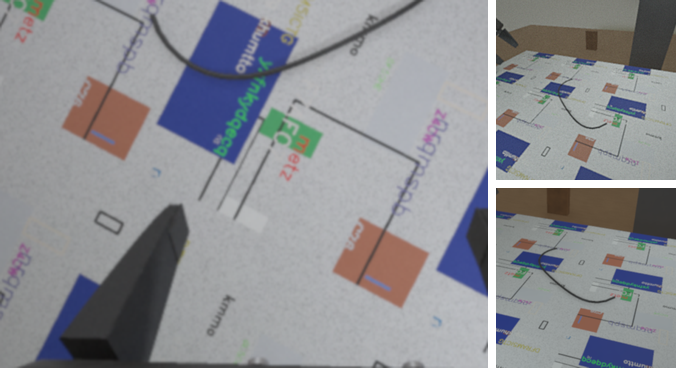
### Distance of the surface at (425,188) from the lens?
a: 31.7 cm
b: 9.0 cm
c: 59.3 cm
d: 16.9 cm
a: 31.7 cm

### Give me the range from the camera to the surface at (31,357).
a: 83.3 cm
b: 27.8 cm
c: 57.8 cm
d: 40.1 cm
d: 40.1 cm

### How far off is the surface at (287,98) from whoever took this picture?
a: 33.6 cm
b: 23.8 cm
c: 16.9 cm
a: 33.6 cm

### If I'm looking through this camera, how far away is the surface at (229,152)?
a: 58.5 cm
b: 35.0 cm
b: 35.0 cm

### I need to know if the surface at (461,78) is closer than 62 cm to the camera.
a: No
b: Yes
b: Yes

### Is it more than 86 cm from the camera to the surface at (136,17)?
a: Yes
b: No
b: No

